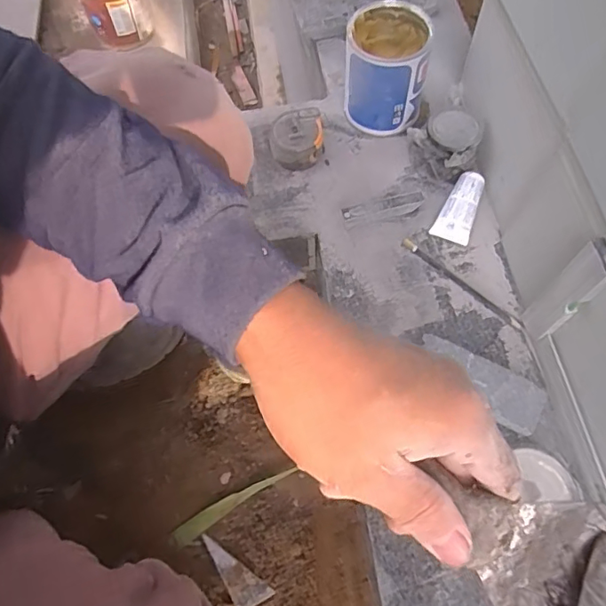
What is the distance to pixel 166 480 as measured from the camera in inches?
23.91

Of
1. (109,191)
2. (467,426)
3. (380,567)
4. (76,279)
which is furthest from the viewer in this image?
(380,567)

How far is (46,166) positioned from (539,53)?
0.598m

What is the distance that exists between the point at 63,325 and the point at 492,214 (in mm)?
507

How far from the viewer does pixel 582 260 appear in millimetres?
448

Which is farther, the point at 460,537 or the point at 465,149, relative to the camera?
the point at 465,149

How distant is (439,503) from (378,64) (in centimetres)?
53.7

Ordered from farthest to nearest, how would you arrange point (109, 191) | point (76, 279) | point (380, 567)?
point (380, 567), point (76, 279), point (109, 191)

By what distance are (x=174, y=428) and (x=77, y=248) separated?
1.436 feet

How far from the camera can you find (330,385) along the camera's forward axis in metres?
0.196

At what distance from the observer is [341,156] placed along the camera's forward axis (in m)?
0.689

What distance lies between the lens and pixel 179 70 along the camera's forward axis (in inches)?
12.55

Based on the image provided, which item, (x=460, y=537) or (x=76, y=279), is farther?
(x=76, y=279)

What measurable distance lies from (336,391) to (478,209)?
508 mm

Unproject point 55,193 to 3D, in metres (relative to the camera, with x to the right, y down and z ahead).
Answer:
(-0.104, -0.046, 0.221)

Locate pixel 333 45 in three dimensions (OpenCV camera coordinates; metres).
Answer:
(0.046, -0.386, 0.783)

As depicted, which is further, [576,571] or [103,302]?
[103,302]

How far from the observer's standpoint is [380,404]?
0.630ft

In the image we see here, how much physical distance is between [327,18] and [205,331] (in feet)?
2.342

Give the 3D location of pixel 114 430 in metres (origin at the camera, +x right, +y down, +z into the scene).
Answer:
(-0.226, 0.152, 0.637)

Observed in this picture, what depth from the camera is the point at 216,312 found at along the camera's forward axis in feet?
0.666

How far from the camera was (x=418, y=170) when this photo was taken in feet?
2.183

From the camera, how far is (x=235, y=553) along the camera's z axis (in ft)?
1.923
